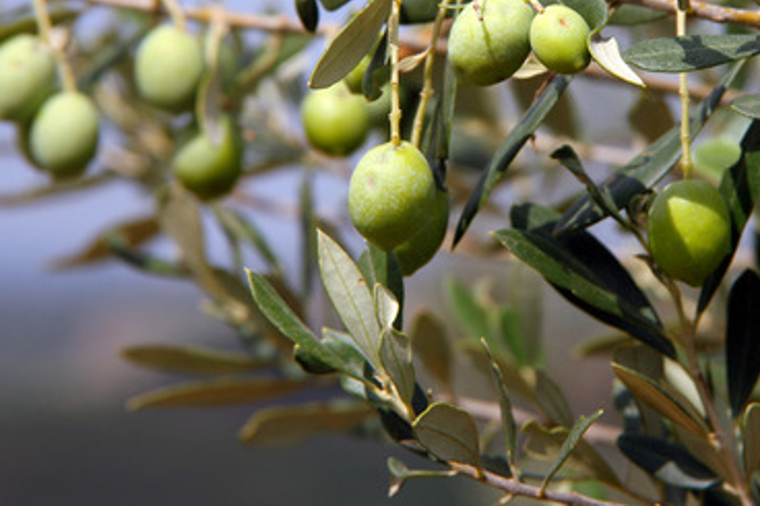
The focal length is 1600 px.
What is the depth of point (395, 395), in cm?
33.9
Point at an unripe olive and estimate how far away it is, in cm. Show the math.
Position in the image: (391, 195)
Edge pixels: (378, 246), (401, 143)
Size in pixels = sqrt((401 - 378)^2 + (246 - 143)^2) = 106 px
Physical size: about 2.1 cm
Depth = focal length * physical size / size in pixels = 1600 * 2.1 / 106 = 31.7 cm
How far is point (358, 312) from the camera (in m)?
0.329
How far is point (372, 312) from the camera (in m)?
0.330
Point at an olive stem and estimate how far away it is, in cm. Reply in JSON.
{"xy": [395, 44], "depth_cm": 32.0}
